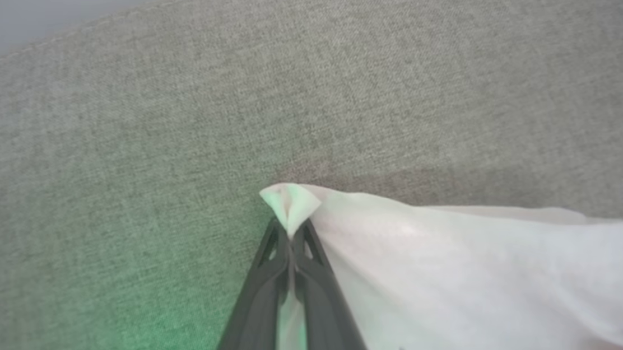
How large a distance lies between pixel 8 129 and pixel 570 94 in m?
0.218

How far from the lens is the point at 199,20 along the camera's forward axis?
106 mm

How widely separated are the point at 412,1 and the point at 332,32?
1.43 inches

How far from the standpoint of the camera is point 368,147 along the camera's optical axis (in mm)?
103

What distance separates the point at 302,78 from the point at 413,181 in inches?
2.22

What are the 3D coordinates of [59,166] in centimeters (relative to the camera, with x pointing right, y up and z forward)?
(-9.2, 0.3, 9.2)

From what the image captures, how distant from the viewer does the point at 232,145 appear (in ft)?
0.326

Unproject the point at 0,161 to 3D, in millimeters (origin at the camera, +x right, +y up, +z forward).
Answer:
(-115, 5, 90)

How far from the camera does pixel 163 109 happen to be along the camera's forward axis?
0.323 ft

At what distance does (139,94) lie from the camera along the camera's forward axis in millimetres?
98

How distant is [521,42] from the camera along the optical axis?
11.3cm

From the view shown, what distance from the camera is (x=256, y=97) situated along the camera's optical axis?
4.05 inches

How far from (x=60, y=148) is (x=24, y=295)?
2.06 inches

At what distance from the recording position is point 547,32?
11.5cm

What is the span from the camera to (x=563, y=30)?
0.378ft

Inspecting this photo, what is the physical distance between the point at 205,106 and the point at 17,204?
77 millimetres

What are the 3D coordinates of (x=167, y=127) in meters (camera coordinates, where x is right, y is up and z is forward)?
(-0.053, 0.018, 0.098)

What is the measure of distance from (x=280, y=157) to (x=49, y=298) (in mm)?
93
